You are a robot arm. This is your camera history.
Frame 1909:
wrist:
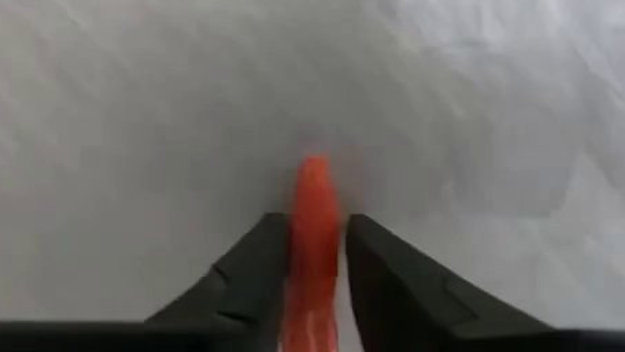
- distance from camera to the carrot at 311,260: 100 mm.
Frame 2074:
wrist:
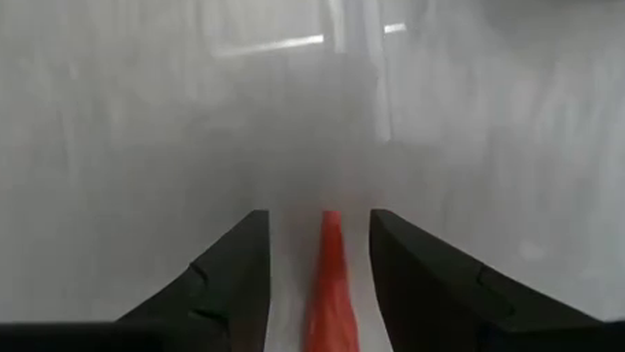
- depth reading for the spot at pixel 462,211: 120 mm.
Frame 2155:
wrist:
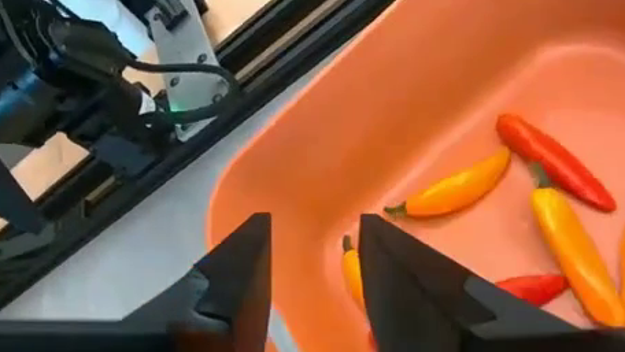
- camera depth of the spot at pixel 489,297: 69 mm.
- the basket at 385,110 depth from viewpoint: 210 mm.
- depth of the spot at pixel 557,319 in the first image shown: 116 mm.
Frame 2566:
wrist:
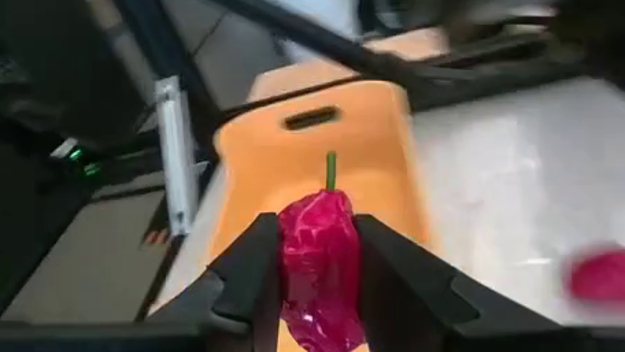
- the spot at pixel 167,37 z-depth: 399 mm.
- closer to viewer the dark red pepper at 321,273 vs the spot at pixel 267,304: The spot at pixel 267,304.
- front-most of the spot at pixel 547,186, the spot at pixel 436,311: The spot at pixel 436,311.
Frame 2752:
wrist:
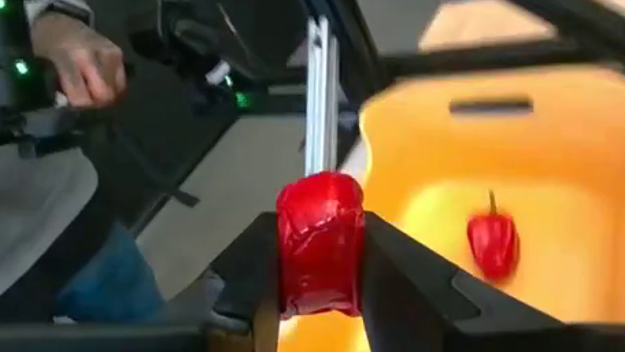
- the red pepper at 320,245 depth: 92 mm.
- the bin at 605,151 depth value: 246 mm.
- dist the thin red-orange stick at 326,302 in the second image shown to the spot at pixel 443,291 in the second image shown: 51 mm.
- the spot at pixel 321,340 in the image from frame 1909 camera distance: 103 mm.
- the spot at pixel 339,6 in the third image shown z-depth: 296 mm.
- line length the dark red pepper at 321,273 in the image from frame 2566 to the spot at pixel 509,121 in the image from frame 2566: 326 mm.
